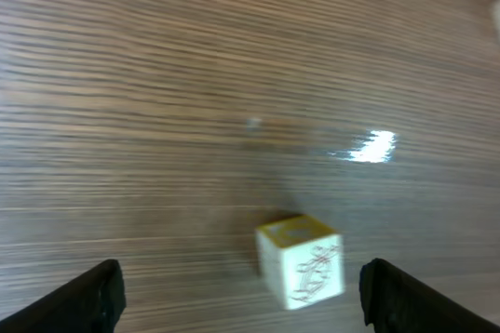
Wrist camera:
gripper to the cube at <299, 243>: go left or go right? right
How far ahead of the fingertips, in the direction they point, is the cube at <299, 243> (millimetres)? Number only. 32
